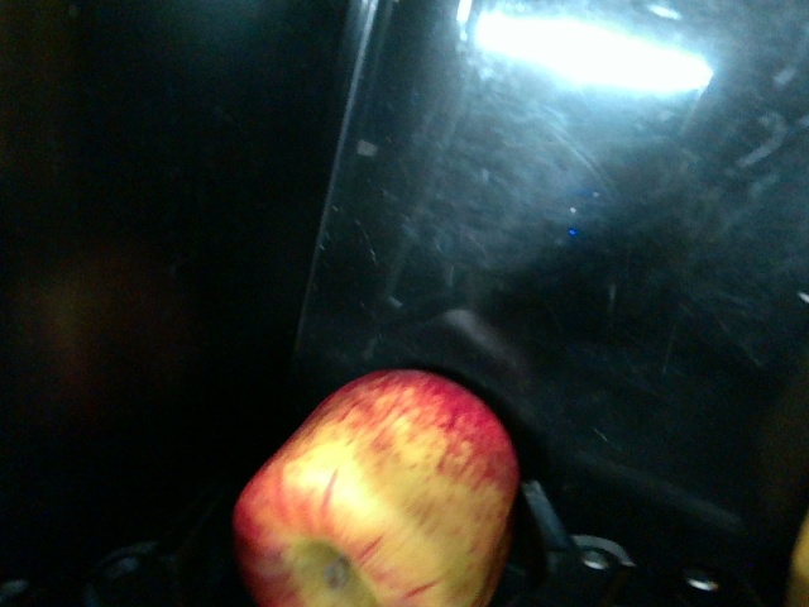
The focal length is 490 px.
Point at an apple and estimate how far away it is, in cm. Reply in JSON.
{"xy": [381, 508], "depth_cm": 11.0}
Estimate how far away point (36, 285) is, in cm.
8.8
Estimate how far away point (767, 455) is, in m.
0.137
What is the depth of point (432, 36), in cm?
13.7
